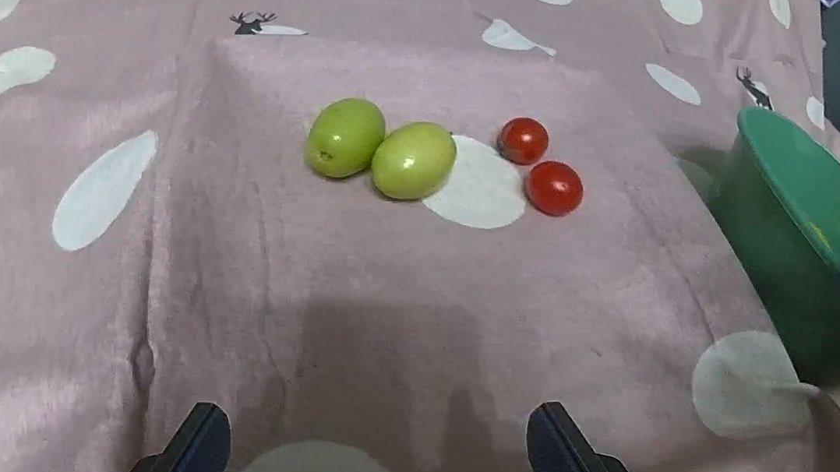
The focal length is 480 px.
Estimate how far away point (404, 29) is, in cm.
35.1
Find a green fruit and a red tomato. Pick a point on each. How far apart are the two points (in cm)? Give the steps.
Green fruit: pixel (413, 161), depth: about 21.7 cm
Red tomato: pixel (551, 185), depth: about 23.5 cm
Gap in the image plane: about 7.4 cm
Depth gap = 23.5 - 21.7 = 1.8 cm
Total distance = sqrt(gap in the image plane^2 + depth gap^2) = sqrt(7.4^2 + 1.8^2) = 7.6 cm
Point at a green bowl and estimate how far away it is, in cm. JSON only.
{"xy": [789, 207], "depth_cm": 16.7}
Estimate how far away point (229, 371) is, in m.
0.17
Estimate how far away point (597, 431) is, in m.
0.17
